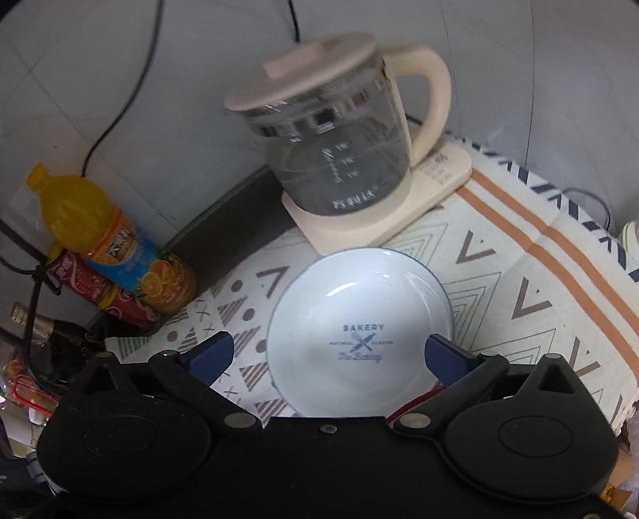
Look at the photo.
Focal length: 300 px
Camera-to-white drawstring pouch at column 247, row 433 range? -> I don't see any white drawstring pouch in this image.
Tell me the distance between the camera and the surface at column 85, row 248. -> 25.0 centimeters
Find the kettle and give the pixel. -> column 332, row 131
